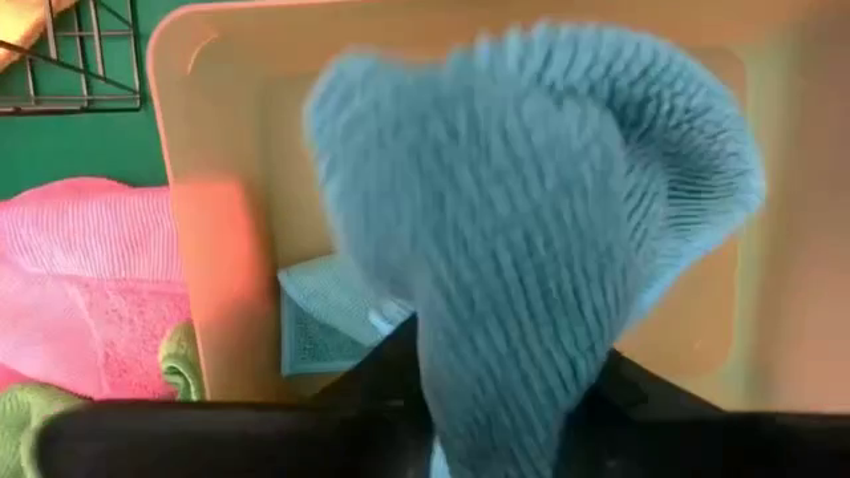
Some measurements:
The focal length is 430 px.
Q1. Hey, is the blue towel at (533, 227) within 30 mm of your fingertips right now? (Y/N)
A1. N

